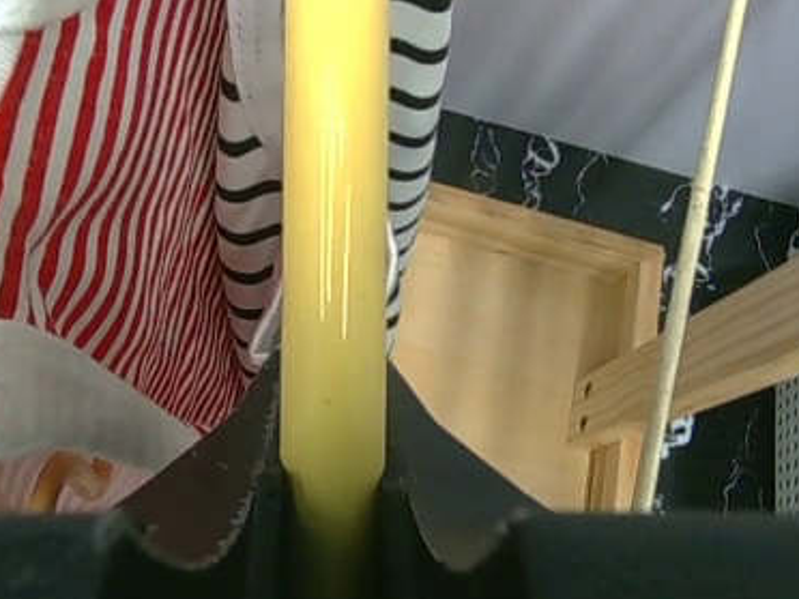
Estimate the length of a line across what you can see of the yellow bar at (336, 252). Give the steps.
Actual span ≈ 1.1 cm
Edges: (285, 252), (386, 253)
Span in the image = √((386 - 285)² + (253 - 252)²) = 101 px
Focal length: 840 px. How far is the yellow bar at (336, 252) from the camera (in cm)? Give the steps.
Depth = focal length × actual span / span in the image = 840 × 1.1 / 101 = 9.1 cm
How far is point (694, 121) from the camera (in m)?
0.61
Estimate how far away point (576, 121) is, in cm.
64.3
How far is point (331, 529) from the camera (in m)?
0.09
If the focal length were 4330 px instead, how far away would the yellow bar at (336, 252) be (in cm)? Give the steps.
Depth = focal length × actual span / span in the image = 4330 × 1.1 / 101 = 47.2 cm
